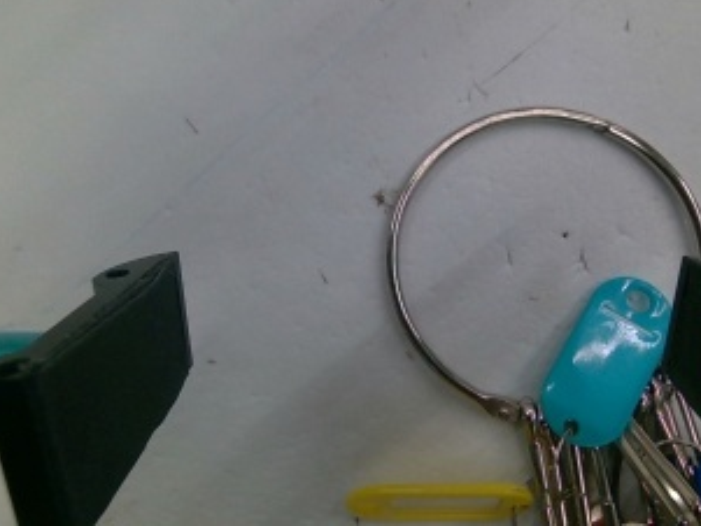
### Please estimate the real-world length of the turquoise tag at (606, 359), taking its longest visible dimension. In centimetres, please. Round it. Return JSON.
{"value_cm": 5}

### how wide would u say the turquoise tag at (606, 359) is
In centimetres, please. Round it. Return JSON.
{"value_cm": 2}

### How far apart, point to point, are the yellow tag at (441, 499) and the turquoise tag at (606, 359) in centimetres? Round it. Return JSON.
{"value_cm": 6}

